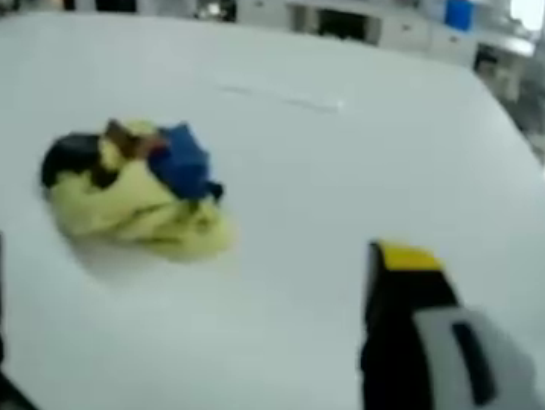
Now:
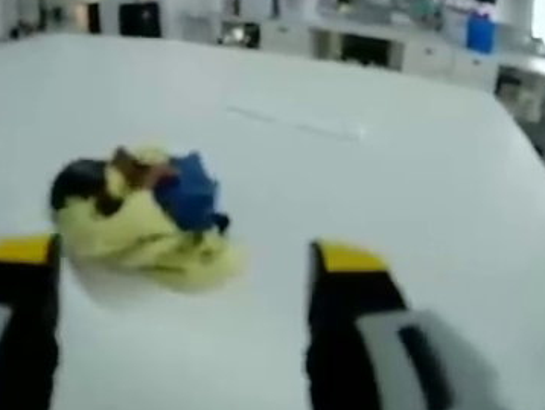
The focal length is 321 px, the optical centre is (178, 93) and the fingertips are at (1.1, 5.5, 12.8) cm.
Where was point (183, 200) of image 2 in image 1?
[176, 170]
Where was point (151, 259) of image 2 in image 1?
[148, 231]
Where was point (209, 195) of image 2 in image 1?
[201, 165]
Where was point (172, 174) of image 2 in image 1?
[163, 145]
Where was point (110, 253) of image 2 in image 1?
[107, 227]
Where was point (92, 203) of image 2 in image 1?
[86, 177]
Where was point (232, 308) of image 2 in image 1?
[231, 276]
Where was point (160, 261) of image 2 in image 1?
[157, 232]
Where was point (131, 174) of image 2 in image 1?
[125, 146]
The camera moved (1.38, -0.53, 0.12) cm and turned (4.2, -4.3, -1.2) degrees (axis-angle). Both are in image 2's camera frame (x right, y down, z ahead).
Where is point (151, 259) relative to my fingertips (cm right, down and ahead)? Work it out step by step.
Match in image 1: (148, 231)
Lens distortion: large, but it has little effect on this depth
Without the rotation = (148, 231) rotated by (-4.2, 4.3, 1.2) degrees = (168, 259)
Parallax in x = 168 − 151 = 17 px
Pixels from centre = 168 − 178 = -10 px
Depth = (focal length × move right − pixels from centre × move ahead) / parallax = (321 × 1.38 − (-10) × 0.12) / 17 = (442.98 − (-1.2)) / 17 = 444.18 / 17 = 26.1 cm
Right of the camera ≈ -2.4 cm
Down from the camera ≈ 15.0 cm
From the fingertips = (right, down, depth) − fingertips = (-2.4, 15.0, 26.1) − (1.1, 5.5, 12.8) = (-3.5, 9.5, 13.3) cm
Would closing now pinch that exact spot? no
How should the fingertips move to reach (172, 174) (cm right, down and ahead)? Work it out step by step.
Match in image 1: (163, 145)
Lens distortion: small
Without the rotation = (163, 145) rotated by (-4.2, 4.3, 1.2) degrees = (186, 169)
Parallax in x = 186 − 172 = 14 px
Pixels from centre = 186 − 178 = 8 px
Depth = (focal length × move right − pixels from centre × move ahead) / parallax = (321 × 1.38 − 8 × 0.12) / 14 = (442.98 − 0.96) / 14 = 442.02 / 14 = 31.6 cm
Right of the camera ≈ -0.5 cm
Down from the camera ≈ 8.2 cm
From the fingertips = (right, down, depth) − fingertips = (-0.5, 8.2, 31.6) − (1.1, 5.5, 12.8) = (-1.6, 2.7, 18.8) cm
Would closing now pinch that exact spot? no
